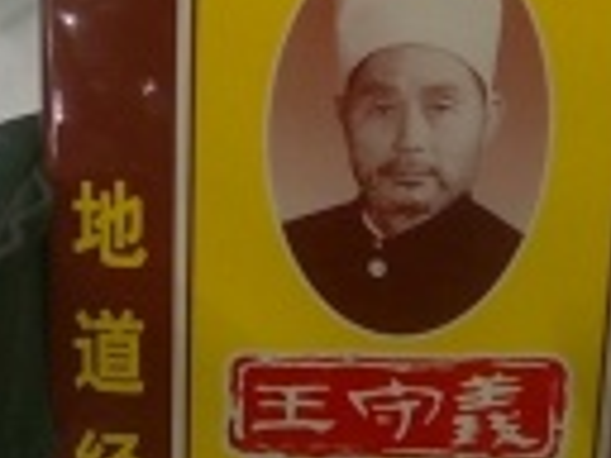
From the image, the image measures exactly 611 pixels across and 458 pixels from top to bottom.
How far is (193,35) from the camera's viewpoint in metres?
0.073

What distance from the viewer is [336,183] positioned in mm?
76

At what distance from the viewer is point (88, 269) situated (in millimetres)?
77

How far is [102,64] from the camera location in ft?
0.240

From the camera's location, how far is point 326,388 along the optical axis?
8.0 cm

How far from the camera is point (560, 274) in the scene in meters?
0.079

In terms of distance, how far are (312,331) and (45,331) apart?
0.020 meters

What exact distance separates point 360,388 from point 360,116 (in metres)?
0.021

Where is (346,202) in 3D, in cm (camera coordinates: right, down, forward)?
(0.3, -0.2, 7.7)

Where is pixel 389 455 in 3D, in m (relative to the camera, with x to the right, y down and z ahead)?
(0.006, 0.017, 0.081)

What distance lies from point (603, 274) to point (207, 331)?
30mm

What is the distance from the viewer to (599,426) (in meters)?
0.082

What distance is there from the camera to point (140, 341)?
79mm

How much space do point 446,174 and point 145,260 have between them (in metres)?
0.023

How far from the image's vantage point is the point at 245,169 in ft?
0.248

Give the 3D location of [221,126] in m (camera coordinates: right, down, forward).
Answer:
(-0.006, -0.008, 0.075)

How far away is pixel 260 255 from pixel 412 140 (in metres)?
0.014

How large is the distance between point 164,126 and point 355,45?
1.5cm
